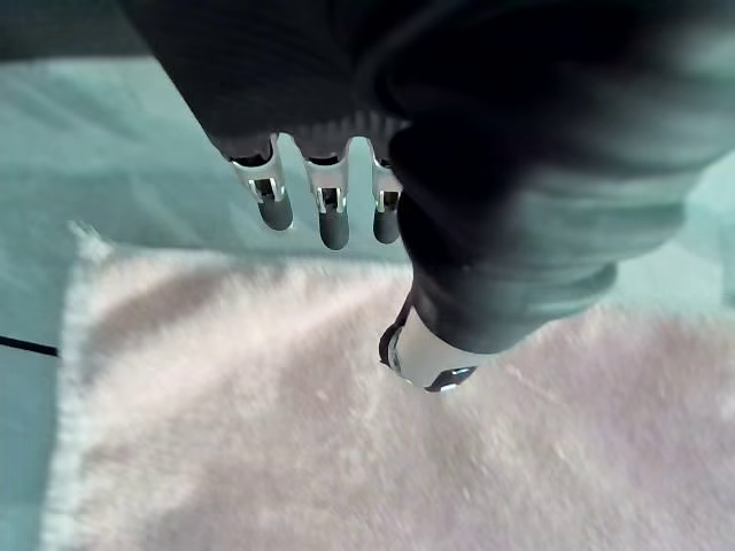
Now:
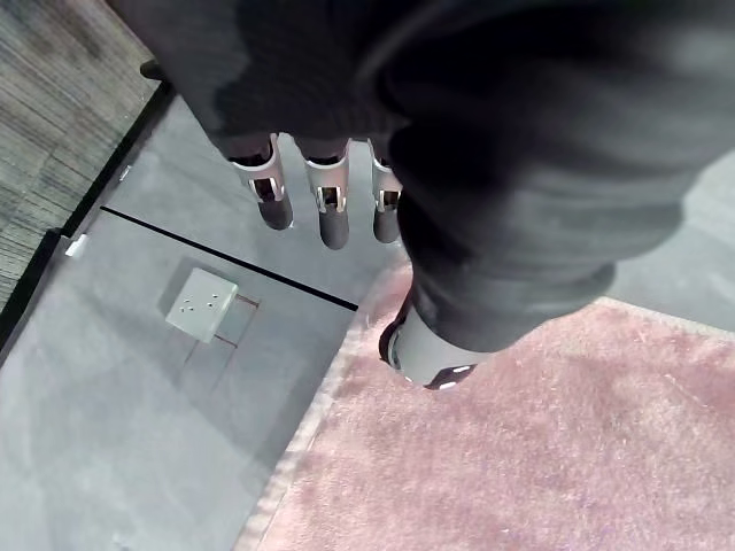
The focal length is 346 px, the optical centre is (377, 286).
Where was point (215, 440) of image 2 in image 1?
out of view
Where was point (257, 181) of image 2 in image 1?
on the gripper
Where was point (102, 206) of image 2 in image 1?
out of view
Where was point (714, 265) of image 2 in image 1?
hidden
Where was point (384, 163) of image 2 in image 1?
on the gripper
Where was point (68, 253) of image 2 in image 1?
out of view
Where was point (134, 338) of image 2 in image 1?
out of view
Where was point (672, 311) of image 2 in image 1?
hidden
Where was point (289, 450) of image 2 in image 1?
out of view
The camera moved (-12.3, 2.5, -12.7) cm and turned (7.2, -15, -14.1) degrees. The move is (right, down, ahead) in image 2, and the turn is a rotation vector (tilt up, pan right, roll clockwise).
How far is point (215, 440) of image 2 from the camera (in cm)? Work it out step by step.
Match in image 1: out of view, so can't triangulate
Depth ≈ 41.5 cm
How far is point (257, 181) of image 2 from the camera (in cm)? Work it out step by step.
Match in image 1: it moves with the camera, so can't triangulate
Depth ≈ 14.2 cm
